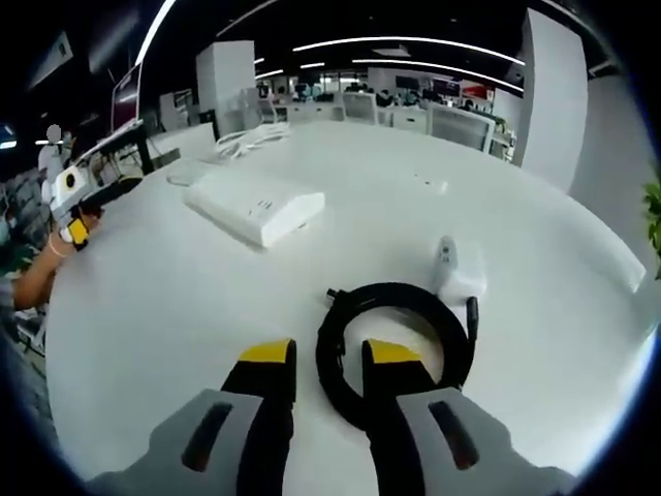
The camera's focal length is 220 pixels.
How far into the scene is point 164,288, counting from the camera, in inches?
6.4
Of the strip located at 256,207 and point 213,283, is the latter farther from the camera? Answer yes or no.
No.
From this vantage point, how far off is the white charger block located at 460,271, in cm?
12.3
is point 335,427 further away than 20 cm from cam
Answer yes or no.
No.
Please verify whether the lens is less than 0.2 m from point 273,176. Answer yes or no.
No.
